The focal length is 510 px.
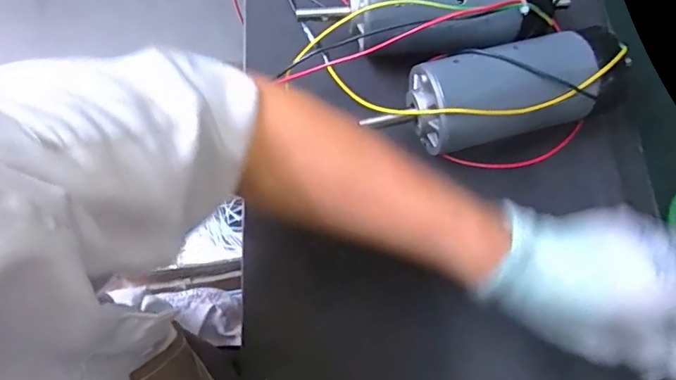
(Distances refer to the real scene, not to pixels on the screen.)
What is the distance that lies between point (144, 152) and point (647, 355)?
277mm

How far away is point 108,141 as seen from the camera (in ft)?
0.662

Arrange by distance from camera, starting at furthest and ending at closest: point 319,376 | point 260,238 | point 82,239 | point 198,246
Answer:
point 198,246, point 260,238, point 319,376, point 82,239

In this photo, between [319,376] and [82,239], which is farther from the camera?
[319,376]

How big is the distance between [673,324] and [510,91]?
0.200 m

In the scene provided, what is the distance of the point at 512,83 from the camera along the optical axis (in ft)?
1.290

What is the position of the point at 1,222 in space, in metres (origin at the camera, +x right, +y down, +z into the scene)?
(-0.090, 0.009, 0.136)

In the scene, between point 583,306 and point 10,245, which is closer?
point 10,245

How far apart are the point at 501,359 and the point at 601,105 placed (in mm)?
227

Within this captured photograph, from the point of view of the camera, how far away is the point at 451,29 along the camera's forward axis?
1.401 ft

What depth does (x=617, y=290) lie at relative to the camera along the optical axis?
268mm

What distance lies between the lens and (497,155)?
0.440 m

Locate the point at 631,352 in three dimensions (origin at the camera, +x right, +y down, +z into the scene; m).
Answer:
(0.157, 0.087, 0.272)

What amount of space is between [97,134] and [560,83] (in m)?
0.332

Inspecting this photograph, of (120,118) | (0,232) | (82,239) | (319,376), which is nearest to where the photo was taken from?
(0,232)

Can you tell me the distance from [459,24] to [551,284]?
243 mm

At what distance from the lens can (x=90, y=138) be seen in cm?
19.6

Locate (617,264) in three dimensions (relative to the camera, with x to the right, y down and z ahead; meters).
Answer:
(0.151, 0.040, 0.275)

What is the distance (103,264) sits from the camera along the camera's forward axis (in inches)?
7.46

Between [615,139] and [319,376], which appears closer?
[319,376]

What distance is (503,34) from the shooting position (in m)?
0.421

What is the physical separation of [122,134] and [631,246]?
26.5 cm

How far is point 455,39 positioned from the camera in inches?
16.86
